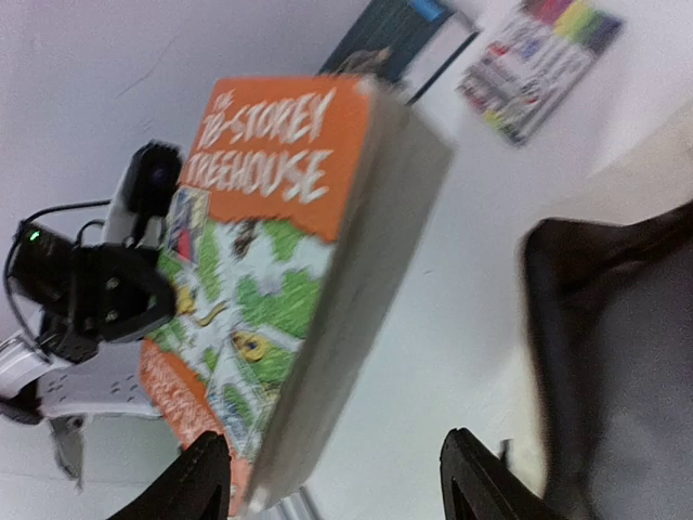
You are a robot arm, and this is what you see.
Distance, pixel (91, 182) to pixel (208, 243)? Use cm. 46.0 cm.
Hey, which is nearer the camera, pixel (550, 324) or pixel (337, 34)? Pixel (550, 324).
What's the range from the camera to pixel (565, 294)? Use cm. 19.0 cm.
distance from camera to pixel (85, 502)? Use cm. 137.6 cm.
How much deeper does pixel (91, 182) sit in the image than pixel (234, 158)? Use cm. 32.3 cm.
